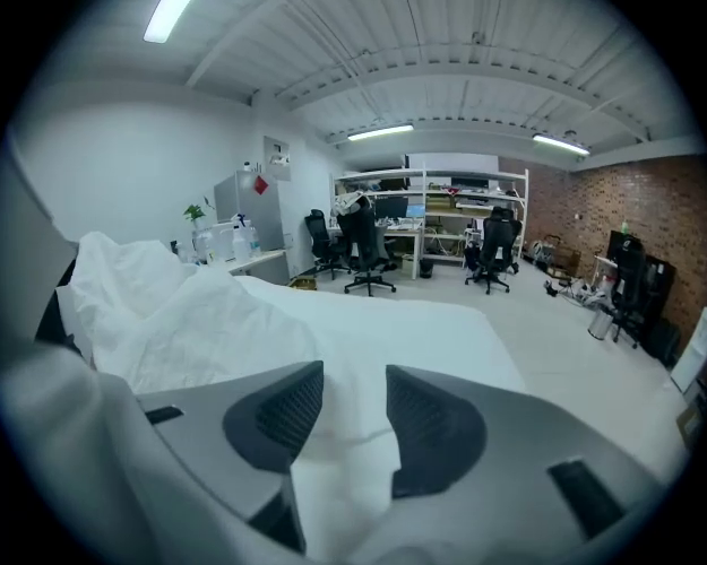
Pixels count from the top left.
**Question:** Estimate the distance that separates point [369, 157] and point [462, 272]. Answer in meters. Format: JSON
**Answer:** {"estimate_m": 3.27}

**Question:** Depth to point [438, 172], please. Answer in meters. Format: JSON
**Answer:** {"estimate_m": 2.59}

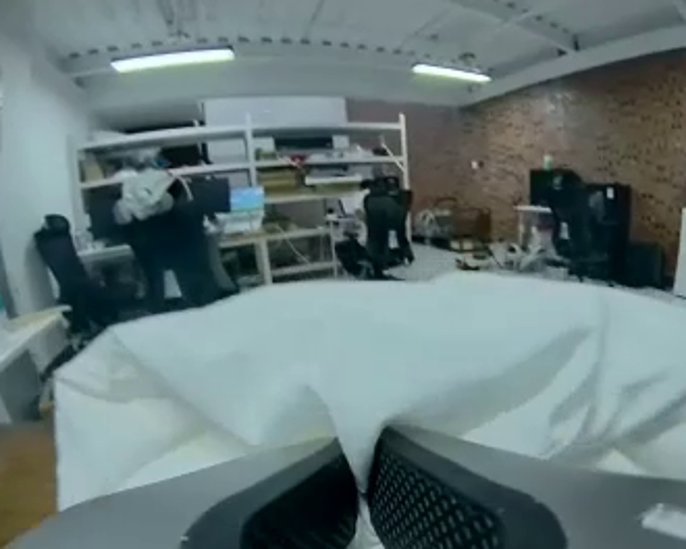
**Question:** Estimate the distance that separates point [558, 19] and point [481, 48]. Answer in meters. Format: JSON
**Answer:** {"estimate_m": 1.06}

**Question:** Depth to point [323, 132], please. Answer in meters. Format: JSON
**Answer:** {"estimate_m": 3.65}

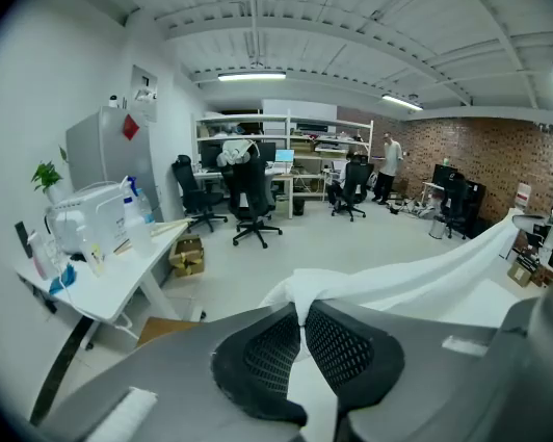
**Question:** Estimate the distance that separates point [438, 241] and point [332, 203]. Answer in meters. Format: JSON
**Answer:** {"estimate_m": 2.01}

**Question:** Depth to point [337, 76], please. Answer in meters. Format: JSON
**Answer:** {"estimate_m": 2.35}

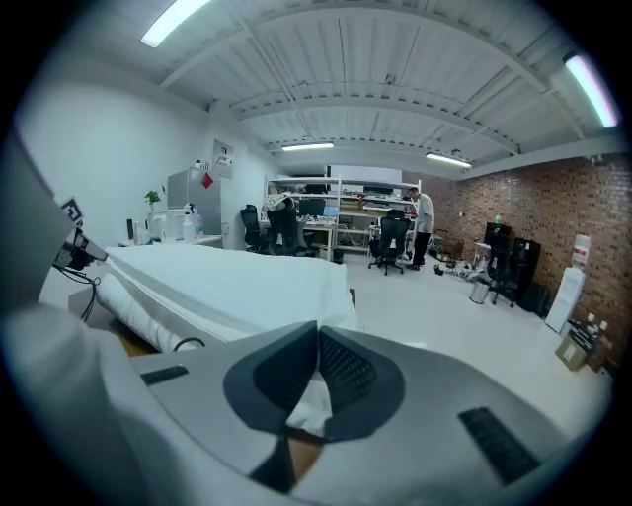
**Question:** Estimate the distance that separates point [204, 213] and point [329, 129]. Answer in meters. Format: JSON
**Answer:** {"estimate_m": 2.92}

**Question:** Depth to point [425, 135], please. Answer in meters. Format: JSON
**Answer:** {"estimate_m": 2.16}

